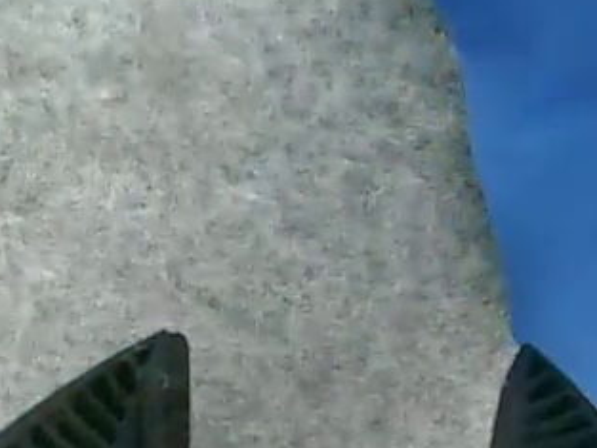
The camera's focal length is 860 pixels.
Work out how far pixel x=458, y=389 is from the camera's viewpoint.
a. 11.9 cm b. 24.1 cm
b
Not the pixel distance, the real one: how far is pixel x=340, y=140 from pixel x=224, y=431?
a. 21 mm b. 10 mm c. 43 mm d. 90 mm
d
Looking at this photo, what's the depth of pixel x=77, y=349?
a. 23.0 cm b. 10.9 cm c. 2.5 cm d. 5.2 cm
a
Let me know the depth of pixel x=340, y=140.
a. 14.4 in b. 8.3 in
b
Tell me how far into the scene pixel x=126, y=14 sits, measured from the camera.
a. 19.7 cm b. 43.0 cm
a
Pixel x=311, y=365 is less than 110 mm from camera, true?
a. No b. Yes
a
